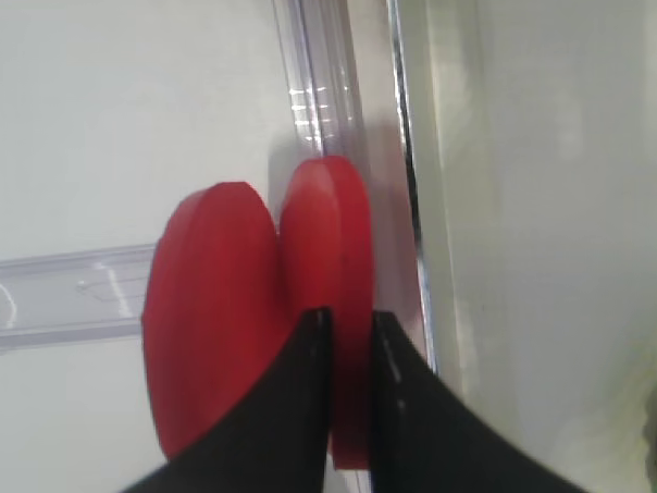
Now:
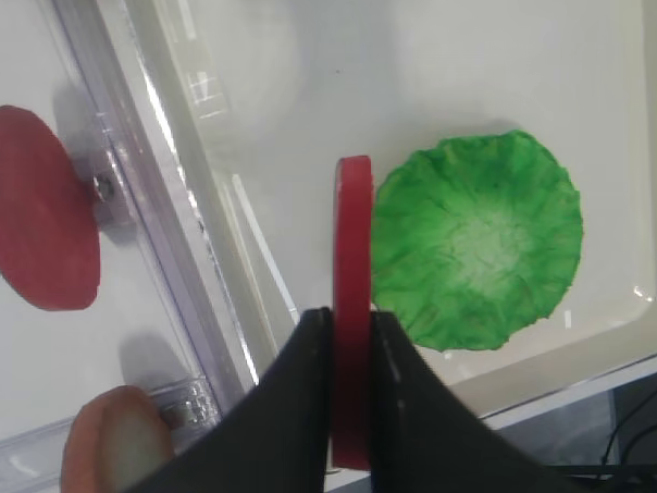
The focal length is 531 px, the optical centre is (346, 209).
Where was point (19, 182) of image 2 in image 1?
[216, 303]
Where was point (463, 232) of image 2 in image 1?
out of view
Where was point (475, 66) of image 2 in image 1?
out of view
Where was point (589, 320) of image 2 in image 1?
out of view
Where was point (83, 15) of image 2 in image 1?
[331, 47]
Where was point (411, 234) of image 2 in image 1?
out of view
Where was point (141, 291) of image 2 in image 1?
hidden
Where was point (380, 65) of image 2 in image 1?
out of view
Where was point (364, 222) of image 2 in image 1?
moved
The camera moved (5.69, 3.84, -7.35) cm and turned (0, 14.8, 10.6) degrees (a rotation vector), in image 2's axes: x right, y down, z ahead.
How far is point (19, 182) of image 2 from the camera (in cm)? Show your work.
Same point in image 1: (216, 303)
Lens distortion: small
Without the rotation = (216, 303) rotated by (0, -14.8, -10.6) degrees = (81, 351)
Shift in y = 351 − 182 = 169 px
Pixels from centre = 351 − 209 = 142 px
Depth = (focal length × move down − pixels from centre × move ahead) / shift = (531 × 3.84 − 142 × (-7.35)) / 169 = (2039.04 − (-1043.7)) / 169 = 3082.74 / 169 = 18.2 cm
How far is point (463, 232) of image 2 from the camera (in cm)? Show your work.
Same point in image 1: out of view, so can't triangulate
Depth by eye ≈ 26.7 cm
